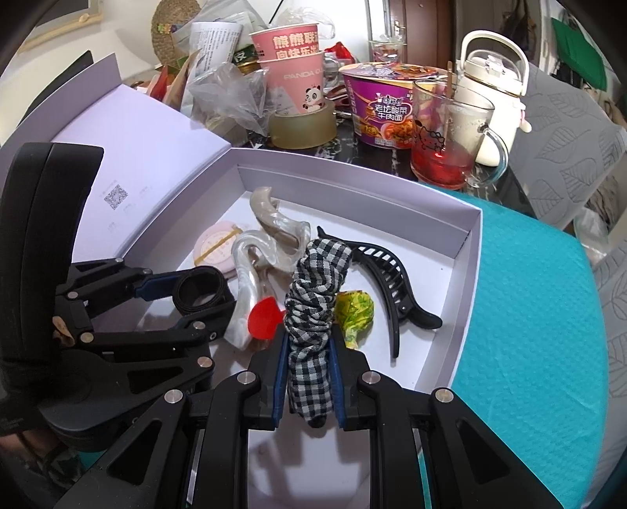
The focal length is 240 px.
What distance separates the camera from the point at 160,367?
8.0 cm

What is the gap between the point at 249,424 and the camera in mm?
63

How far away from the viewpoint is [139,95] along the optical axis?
0.179 m

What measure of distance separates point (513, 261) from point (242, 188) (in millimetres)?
272

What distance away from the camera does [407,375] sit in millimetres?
128

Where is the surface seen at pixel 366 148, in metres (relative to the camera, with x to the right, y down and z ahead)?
(0.078, -0.157, 0.287)

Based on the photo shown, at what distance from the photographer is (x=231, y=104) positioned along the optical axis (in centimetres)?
21.1

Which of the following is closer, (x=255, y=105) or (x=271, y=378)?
(x=271, y=378)

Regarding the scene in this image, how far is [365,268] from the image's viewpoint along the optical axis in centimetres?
17.3

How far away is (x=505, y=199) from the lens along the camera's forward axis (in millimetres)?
212

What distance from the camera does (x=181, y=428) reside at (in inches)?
2.02

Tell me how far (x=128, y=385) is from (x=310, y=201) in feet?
0.613

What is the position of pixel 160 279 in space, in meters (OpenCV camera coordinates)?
(-0.100, 0.008, 0.142)

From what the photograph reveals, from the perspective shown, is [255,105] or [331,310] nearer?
[331,310]

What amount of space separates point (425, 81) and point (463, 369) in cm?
28.4

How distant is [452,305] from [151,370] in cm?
16.0

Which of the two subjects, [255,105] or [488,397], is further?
[255,105]

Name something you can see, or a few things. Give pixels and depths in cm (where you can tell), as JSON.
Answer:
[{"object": "red clip", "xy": [265, 317], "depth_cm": 12.5}, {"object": "green-yellow wrapped sweet", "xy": [355, 311], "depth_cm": 13.5}, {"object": "black-and-white checked scrunchie", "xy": [318, 298], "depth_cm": 10.4}, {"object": "white kettle", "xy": [494, 90]}, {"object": "teal mat", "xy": [529, 352]}, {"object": "open white box", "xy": [466, 282], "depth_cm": 11.3}]
